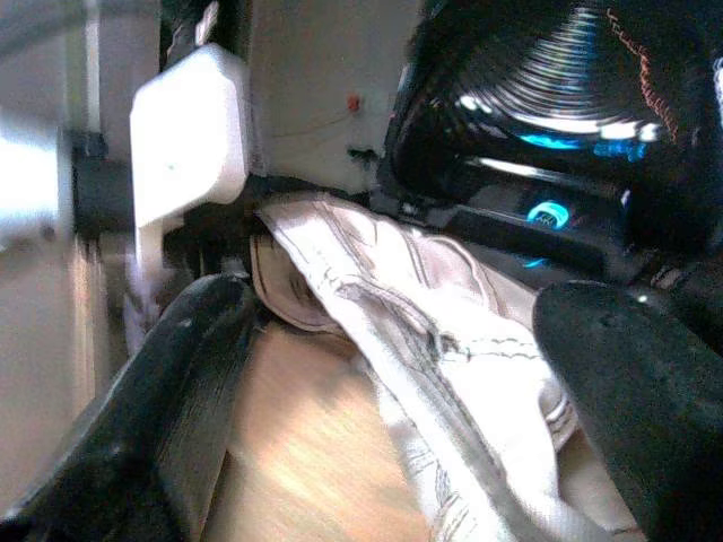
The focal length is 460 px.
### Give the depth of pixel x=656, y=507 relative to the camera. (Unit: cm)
6.5 cm

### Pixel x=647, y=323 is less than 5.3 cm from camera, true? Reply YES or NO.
NO

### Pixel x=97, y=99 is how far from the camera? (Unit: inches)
13.7 in

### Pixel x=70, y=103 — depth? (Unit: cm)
34.8 cm

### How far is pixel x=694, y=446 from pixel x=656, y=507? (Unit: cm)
1.3 cm

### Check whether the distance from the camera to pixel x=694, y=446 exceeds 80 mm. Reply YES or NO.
NO

